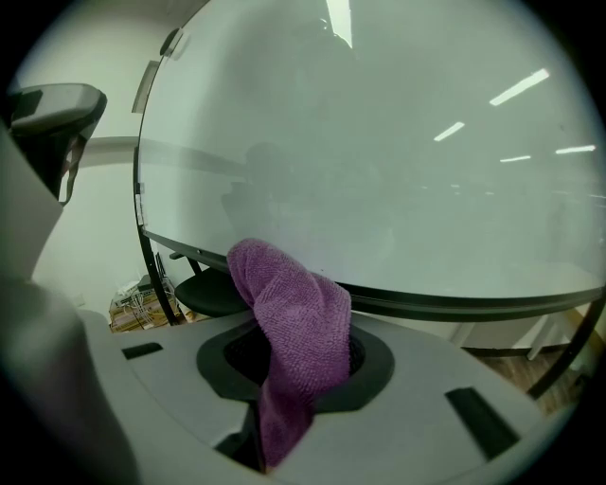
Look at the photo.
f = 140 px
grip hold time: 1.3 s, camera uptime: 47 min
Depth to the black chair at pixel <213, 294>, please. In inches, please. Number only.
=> 26.5
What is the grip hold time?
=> The grip hold time is 1.3 s.
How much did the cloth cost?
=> I can't tell the cloth's price from a photo.
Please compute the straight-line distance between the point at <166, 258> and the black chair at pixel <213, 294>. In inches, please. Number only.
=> 24.9
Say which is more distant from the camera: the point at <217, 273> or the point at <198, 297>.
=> point at <217, 273>
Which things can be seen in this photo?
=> Whiteboard, purple cloth, dark chair, grey robot parts
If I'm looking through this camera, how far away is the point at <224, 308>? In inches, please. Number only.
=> 23.4
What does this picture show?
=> A fisheye view shows a purple cloth draped over a dark-rimmed opening in a grey surface, with a large glossy whiteboard behind it.
